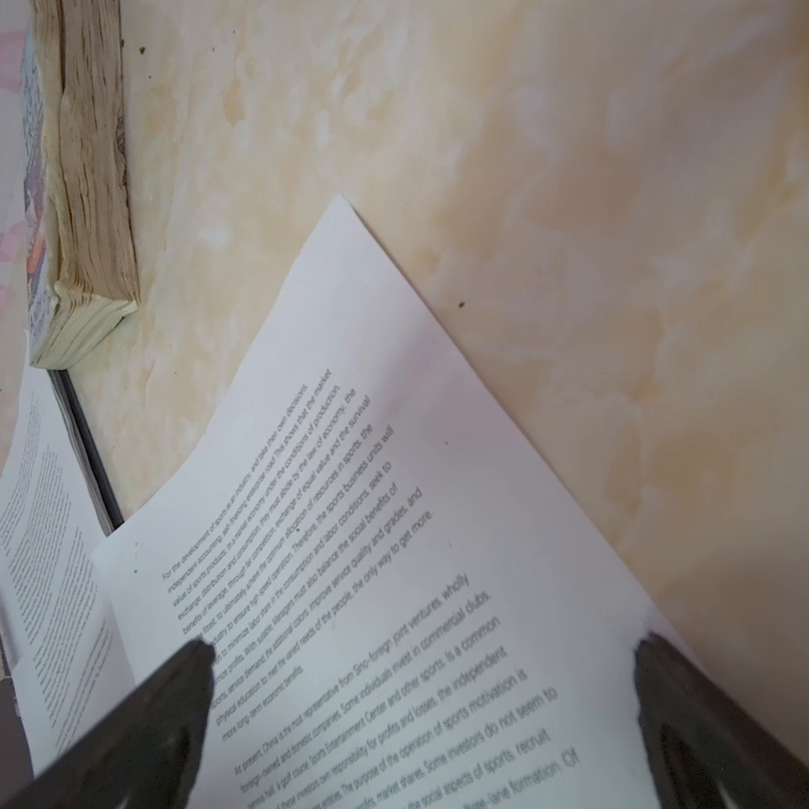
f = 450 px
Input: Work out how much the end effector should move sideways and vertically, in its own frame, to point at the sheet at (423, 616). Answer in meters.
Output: Go 0.002 m to the right and 0.023 m down.
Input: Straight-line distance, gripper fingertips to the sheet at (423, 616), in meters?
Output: The gap is 0.039 m.
